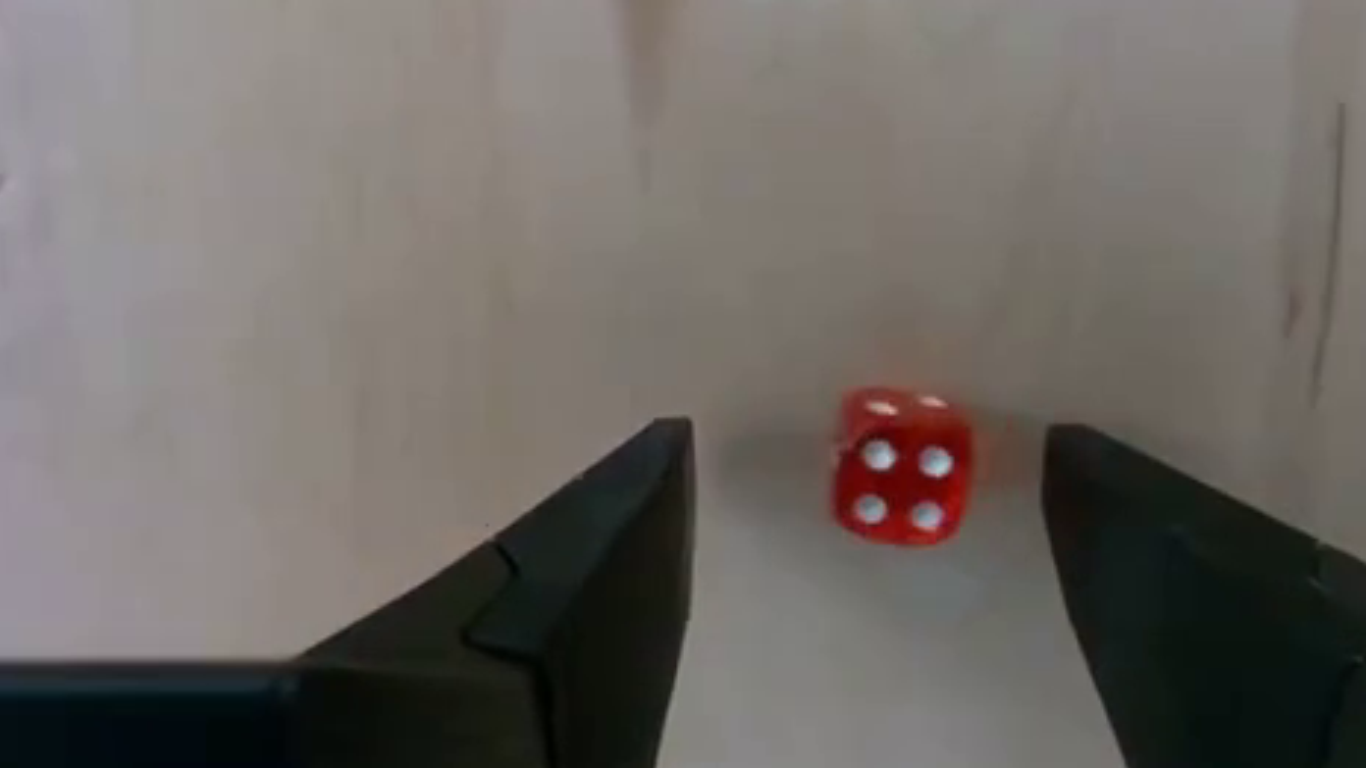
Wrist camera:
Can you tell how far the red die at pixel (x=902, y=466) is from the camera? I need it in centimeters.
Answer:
10.2 cm
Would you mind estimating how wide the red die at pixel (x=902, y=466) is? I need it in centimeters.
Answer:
1.4 cm
